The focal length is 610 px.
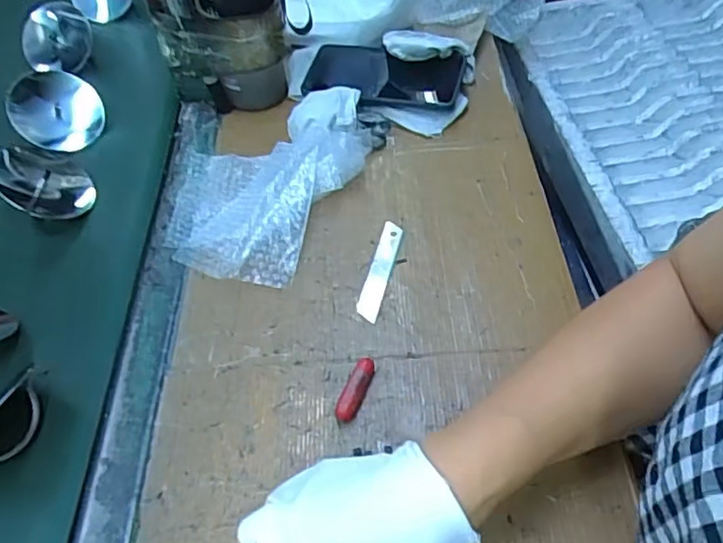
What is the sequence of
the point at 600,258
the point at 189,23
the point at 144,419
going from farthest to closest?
the point at 600,258
the point at 189,23
the point at 144,419

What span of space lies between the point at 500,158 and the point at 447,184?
0.064m

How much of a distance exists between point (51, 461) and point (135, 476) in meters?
0.060

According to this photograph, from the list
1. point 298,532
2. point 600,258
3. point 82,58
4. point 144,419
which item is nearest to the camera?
point 298,532

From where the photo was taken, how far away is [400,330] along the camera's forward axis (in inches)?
18.48

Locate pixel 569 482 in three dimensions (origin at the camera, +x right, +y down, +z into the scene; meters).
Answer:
(0.134, 0.135, 0.390)

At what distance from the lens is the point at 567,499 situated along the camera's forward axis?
1.255 feet

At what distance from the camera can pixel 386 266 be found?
1.666 feet

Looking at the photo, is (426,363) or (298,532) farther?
(426,363)

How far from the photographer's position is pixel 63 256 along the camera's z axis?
542 millimetres

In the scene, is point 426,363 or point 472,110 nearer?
point 426,363

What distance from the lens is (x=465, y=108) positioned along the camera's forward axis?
62.8cm

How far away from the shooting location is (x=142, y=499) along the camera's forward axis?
396 millimetres

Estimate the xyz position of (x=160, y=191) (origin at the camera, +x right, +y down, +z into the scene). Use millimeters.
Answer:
(-191, -76, 590)

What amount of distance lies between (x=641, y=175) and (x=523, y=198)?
0.232 meters

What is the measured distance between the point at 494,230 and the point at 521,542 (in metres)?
0.259

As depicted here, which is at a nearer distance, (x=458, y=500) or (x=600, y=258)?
(x=458, y=500)

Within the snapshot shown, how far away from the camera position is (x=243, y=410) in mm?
436

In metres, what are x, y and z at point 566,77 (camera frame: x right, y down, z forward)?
(0.281, -0.265, 0.834)

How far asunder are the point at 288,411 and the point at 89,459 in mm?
135

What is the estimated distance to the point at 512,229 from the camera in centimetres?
53.0

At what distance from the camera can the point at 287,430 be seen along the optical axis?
424mm

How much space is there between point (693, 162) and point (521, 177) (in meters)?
0.257
